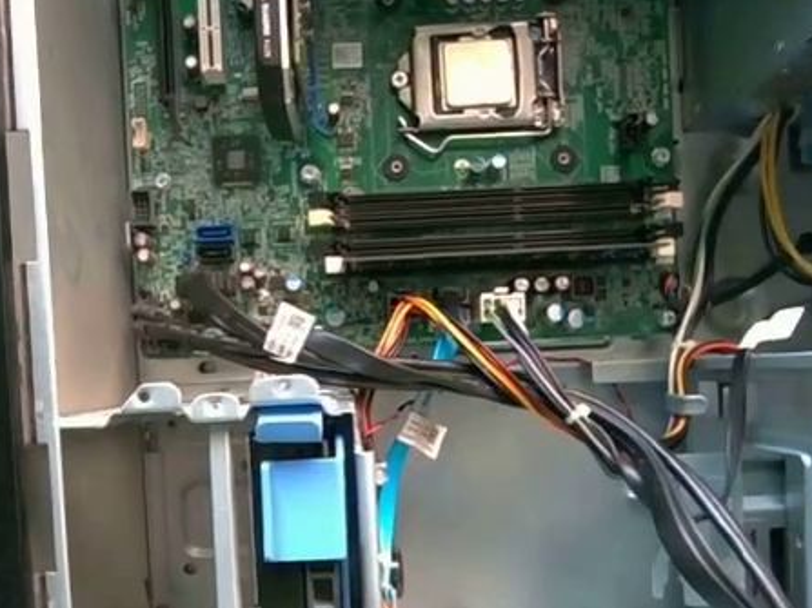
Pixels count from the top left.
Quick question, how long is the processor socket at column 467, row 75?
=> ~7.4 centimetres
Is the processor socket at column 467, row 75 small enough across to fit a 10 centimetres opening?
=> yep
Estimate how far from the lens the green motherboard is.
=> ~31.9 centimetres
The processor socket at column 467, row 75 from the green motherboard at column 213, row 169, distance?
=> ~11.9 centimetres
